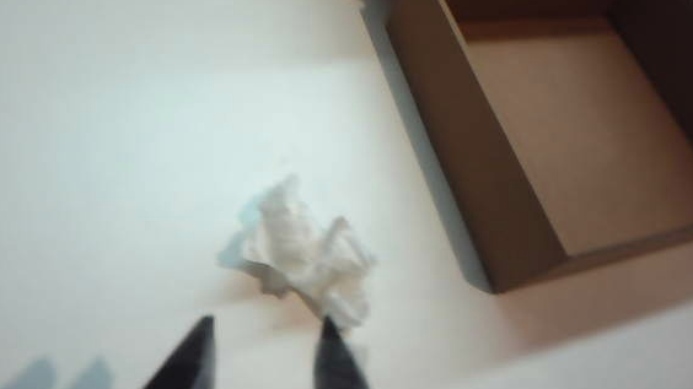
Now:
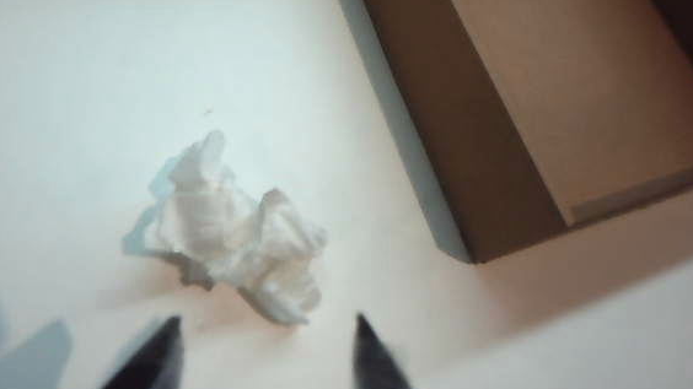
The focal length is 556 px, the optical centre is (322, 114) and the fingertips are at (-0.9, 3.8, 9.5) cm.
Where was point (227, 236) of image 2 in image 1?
[304, 252]
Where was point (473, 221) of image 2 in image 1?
[494, 257]
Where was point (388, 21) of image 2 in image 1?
[426, 94]
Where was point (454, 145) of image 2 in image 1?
[478, 194]
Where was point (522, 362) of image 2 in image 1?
[531, 377]
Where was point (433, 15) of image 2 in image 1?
[463, 91]
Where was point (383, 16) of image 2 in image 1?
[422, 91]
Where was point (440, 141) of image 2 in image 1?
[467, 191]
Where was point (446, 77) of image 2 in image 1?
[473, 140]
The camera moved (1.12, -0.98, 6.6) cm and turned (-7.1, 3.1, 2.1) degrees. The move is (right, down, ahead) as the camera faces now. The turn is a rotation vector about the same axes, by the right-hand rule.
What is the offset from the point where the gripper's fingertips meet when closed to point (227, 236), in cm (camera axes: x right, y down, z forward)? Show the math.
In image 1: (304, 252)
Lens distortion: small
Corrected for the turn = (304, 252) rotated by (7.1, -3.1, -2.1) degrees = (278, 182)
Disparity in y = 182 - 236 = -54 px
Pixels from centre = 182 - 114 = 68 px
Depth = (focal length × move down - pixels from centre × move ahead) / disparity = (556 × (-0.98) - 68 × 6.6) / (-54) = (-544.88 - 448.8) / (-54) = -993.68 / (-54) = 18.4 cm
Right of the camera = (x - centre x) × depth / focal length = (227 - 322) × 18.4 / 556 = -3.1 cm
Down from the camera = (y - centre y) × depth / focal length = (236 - 114) × 18.4 / 556 = 4.0 cm
Offset = (right, down, depth) - fingertips = (-3.1, 4.0, 18.4) - (-0.9, 3.8, 9.5) = (-2.2, 0.2, 8.9) cm
Would the fingertips close on that exact spot? no
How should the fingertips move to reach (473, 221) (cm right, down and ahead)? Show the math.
In image 1: (494, 257)
Lens distortion: small
Corrected for the turn = (494, 257) rotated by (7.1, -3.1, -2.1) degrees = (462, 178)
Disparity in y = 178 - 221 = -43 px
Pixels from centre = 178 - 114 = 64 px
Depth = (focal length × move down - pixels from centre × move ahead) / disparity = (556 × (-0.98) - 64 × 6.6) / (-43) = (-544.88 - 422.4) / (-43) = -967.28 / (-43) = 22.5 cm
Right of the camera = (x - centre x) × depth / focal length = (473 - 322) × 22.5 / 556 = 6.1 cm
Down from the camera = (y - centre y) × depth / focal length = (221 - 114) × 22.5 / 556 = 4.3 cm
Offset = (right, down, depth) - fingertips = (6.1, 4.3, 22.5) - (-0.9, 3.8, 9.5) = (7.0, 0.5, 13.0) cm
Would the fingertips close on that exact spot? no
